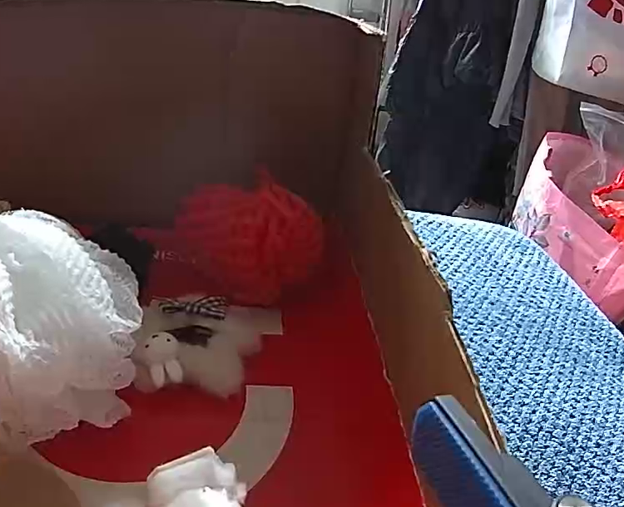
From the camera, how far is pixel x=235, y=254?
It's about 234mm away.
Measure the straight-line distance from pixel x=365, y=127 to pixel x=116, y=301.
That's roughly 153mm.
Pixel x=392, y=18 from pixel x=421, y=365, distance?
1701mm or so.
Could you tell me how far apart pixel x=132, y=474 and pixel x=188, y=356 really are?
Estimated: 55mm.
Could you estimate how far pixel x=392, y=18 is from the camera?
1617mm or so.
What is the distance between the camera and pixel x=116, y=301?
Looks like 159mm.
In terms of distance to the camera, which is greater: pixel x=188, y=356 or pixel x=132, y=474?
Pixel x=188, y=356.
